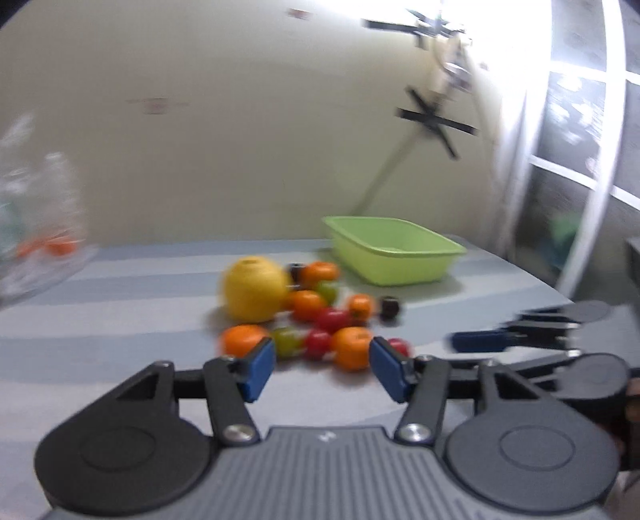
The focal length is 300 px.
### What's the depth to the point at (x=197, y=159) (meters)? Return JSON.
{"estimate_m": 0.388}

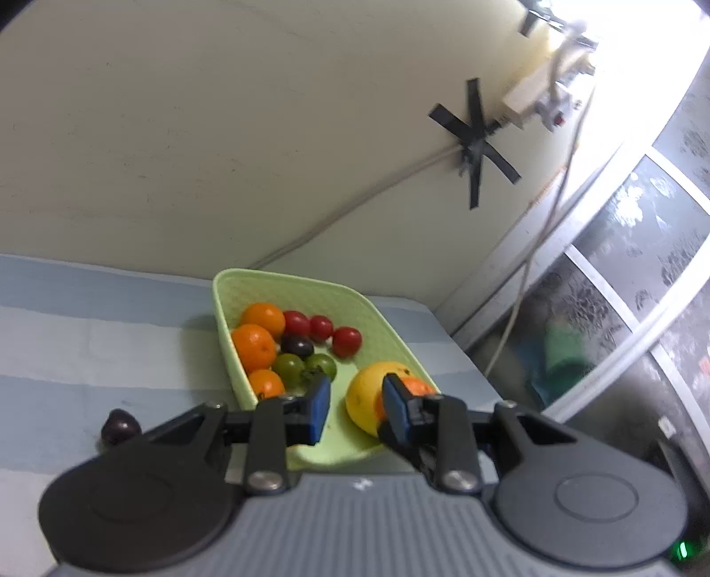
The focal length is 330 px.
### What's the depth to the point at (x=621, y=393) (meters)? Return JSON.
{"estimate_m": 0.397}

